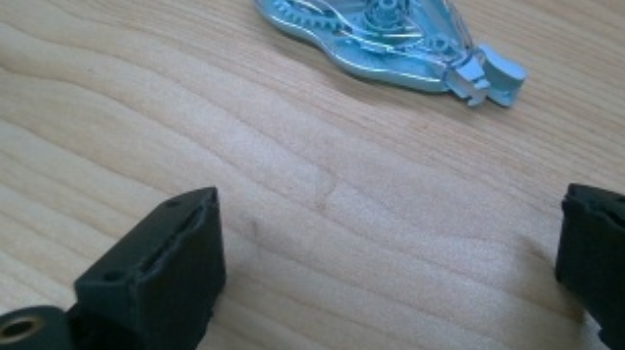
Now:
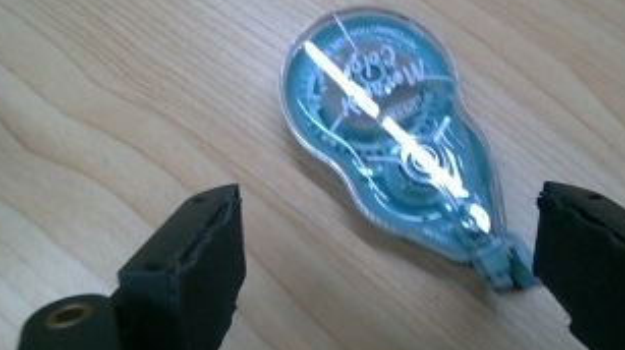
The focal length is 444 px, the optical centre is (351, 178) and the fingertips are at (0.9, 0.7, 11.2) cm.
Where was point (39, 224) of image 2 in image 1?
[27, 127]
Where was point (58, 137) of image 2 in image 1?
[40, 58]
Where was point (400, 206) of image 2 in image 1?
[373, 50]
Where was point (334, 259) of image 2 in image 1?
[321, 111]
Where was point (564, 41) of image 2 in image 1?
out of view
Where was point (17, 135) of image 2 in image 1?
out of view
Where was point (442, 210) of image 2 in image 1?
[412, 43]
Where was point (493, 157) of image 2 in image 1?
out of view
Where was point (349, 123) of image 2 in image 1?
out of view
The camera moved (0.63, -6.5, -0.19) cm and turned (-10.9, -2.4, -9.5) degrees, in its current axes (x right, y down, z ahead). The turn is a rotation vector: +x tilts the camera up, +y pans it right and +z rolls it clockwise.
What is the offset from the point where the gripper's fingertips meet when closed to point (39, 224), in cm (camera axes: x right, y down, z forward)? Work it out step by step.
Same point in image 1: (27, 127)
Lens distortion: small
With the camera's turn undone = (27, 127) rotated by (10.9, 2.4, 9.5) degrees = (59, -12)
Shift in y = -12 - 224 = -236 px
Pixels from centre = -12 - 178 = -190 px
Depth = (focal length × move down - pixels from centre × move ahead) / shift = (444 × (-6.5) - (-190) × (-0.19)) / (-236) = (-2886 - 36.1) / (-236) = -2922.1 / (-236) = 12.4 cm
Right of the camera = (x - centre x) × depth / focal length = (39 - 351) × 12.4 / 444 = -8.7 cm
Down from the camera = (y - centre y) × depth / focal length = (224 - 178) × 12.4 / 444 = 1.3 cm
From the fingertips = (right, down, depth) - fingertips = (-8.7, 1.3, 12.4) - (0.9, 0.7, 11.2) = (-9.6, 0.6, 1.2) cm
Between the fingers? no
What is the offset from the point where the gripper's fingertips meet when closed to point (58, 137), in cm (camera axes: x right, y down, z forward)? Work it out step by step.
Same point in image 1: (40, 58)
Lens distortion: small
With the camera's turn undone = (40, 58) rotated by (10.9, 2.4, 9.5) degrees = (75, -86)
Shift in y = -86 - 137 = -223 px
Pixels from centre = -86 - 178 = -264 px
Depth = (focal length × move down - pixels from centre × move ahead) / shift = (444 × (-6.5) - (-264) × (-0.19)) / (-223) = (-2886 - 50.16) / (-223) = -2936.16 / (-223) = 13.2 cm
Right of the camera = (x - centre x) × depth / focal length = (58 - 351) × 13.2 / 444 = -8.7 cm
Down from the camera = (y - centre y) × depth / focal length = (137 - 178) × 13.2 / 444 = -1.2 cm
From the fingertips = (right, down, depth) - fingertips = (-8.7, -1.2, 13.2) - (0.9, 0.7, 11.2) = (-9.6, -1.9, 2.0) cm
Between the fingers? no
